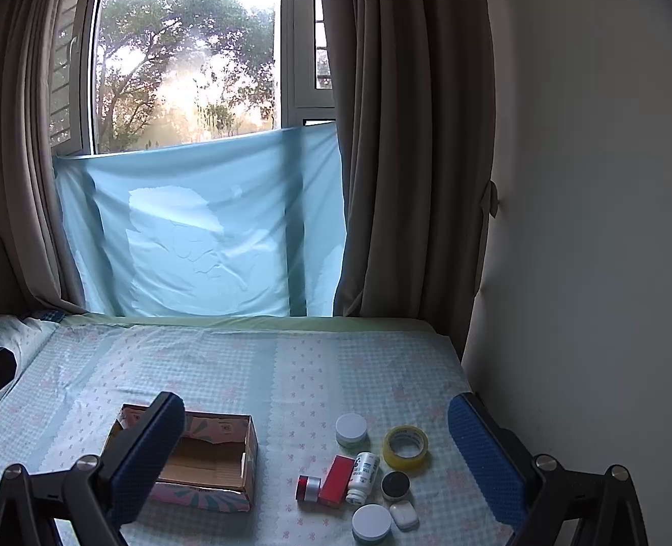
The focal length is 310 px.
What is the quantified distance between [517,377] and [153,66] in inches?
65.42

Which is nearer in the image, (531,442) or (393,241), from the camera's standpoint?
(531,442)

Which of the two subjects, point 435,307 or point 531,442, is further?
point 435,307

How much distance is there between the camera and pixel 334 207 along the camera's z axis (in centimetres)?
114.1

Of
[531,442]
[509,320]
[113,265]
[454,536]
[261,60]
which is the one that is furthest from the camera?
[113,265]

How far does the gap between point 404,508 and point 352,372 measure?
0.411 metres

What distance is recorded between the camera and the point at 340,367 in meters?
0.833

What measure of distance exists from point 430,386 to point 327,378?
27.9 centimetres

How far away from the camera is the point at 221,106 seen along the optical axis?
99.0cm

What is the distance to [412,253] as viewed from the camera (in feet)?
3.273

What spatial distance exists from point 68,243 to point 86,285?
261 mm

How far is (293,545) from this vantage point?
0.390 metres

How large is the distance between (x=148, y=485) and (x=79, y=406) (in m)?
0.908

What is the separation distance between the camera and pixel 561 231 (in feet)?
1.940

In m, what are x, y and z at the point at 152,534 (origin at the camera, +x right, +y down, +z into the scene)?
(-0.346, 0.489, 0.353)

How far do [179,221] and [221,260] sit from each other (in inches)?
9.69

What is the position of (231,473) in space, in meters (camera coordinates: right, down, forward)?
(-0.213, 0.411, 0.520)

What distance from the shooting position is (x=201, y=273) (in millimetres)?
1258

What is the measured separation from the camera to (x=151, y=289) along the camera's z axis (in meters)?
1.266

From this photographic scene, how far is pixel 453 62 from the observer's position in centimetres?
72.3

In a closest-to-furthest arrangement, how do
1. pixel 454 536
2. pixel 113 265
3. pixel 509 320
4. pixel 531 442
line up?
pixel 454 536, pixel 531 442, pixel 509 320, pixel 113 265

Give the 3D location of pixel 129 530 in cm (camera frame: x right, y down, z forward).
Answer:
(-40.0, 49.0, 34.4)

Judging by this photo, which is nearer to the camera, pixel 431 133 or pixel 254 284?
pixel 431 133
